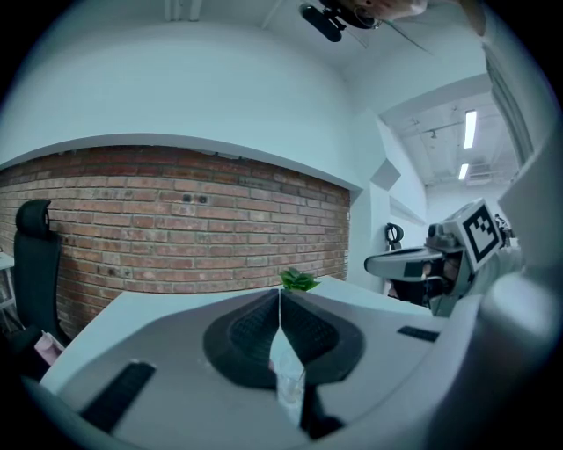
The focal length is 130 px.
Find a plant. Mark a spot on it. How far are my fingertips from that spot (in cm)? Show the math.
Where the fingertips would meet: at (290, 285), depth ≈ 11.0 cm
Plant: at (294, 279), depth ≈ 48.9 cm
Ahead = object depth - fingertip depth = 48.9 - 11.0 = 37.9 cm
Right of the fingertips ≈ 4.3 cm
Down from the fingertips ≈ 15.8 cm
Total distance = sqrt(ahead^2 + right^2 + down^2) = sqrt(37.9^2 + 4.3^2 + 15.8^2) = 41.3 cm
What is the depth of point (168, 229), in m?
0.47
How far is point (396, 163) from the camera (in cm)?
87.3
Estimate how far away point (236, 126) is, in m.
0.49
